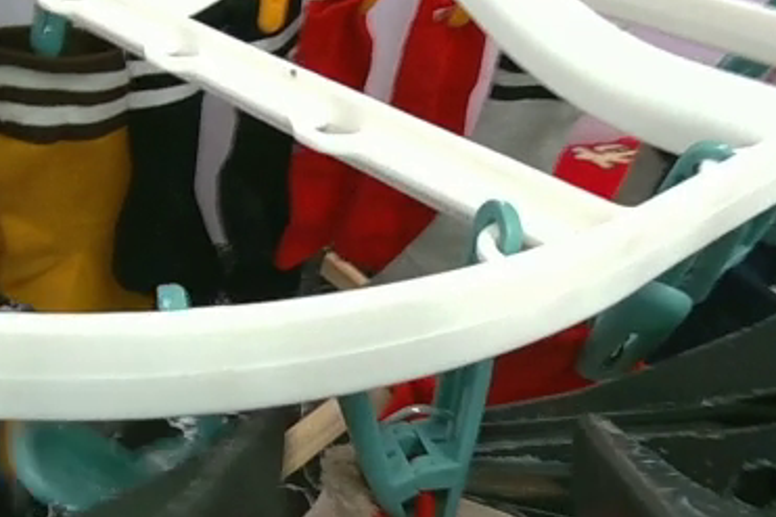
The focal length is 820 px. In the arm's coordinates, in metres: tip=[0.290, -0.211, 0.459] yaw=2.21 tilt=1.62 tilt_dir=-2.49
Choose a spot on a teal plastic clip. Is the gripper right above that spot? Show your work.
Teal plastic clip: pixel (392, 457)
Where the gripper would land: (427, 433)
Offset right in the image ≈ -0.004 m
Offset up in the image ≈ 0.001 m
Image right, in the arm's axes = (cos(yaw), sin(yaw)) = (cos(2.21), sin(2.21)) = (-0.597, 0.803)
Image up, in the arm's axes = (-sin(yaw), cos(yaw)) = (-0.803, -0.597)
Move = offset right * image right + offset up * image up = -0.004 * (-0.597, 0.803) + 0.001 * (-0.803, -0.597) = (0.002, -0.004) m
Target = tip + move = (0.290, -0.211) + (0.002, -0.004) = (0.292, -0.215) m
Length of the move = sqrt(0.002^2 + (-0.004)^2) = 0.004 m
Lined up (within 0.02 m)? 0.004 < 0.02, so yes
